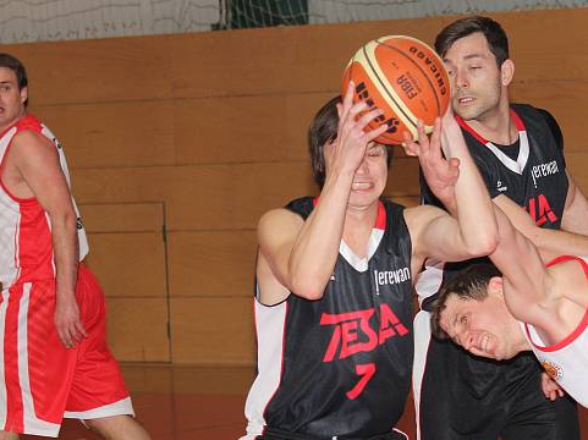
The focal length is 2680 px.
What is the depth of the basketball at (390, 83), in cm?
672.9
